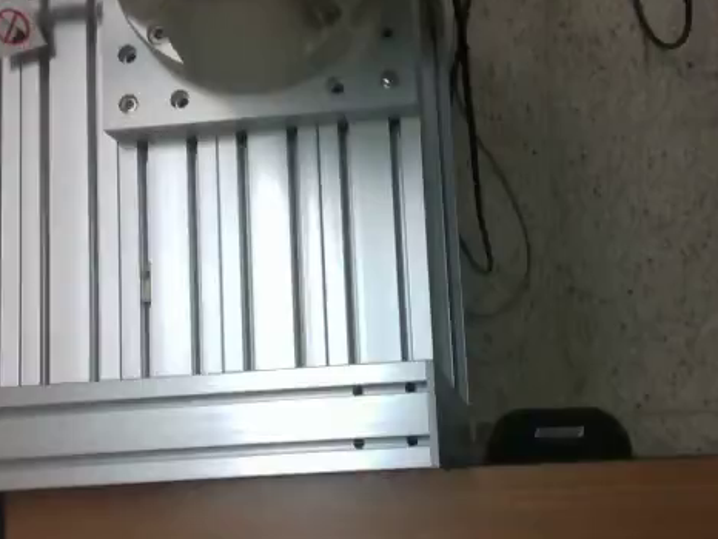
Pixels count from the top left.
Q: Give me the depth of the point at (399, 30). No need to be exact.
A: 48 centimetres.
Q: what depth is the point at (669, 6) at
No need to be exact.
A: 119 centimetres.
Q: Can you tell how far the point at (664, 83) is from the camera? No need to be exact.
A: 118 centimetres.
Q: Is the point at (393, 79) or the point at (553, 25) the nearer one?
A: The point at (393, 79).
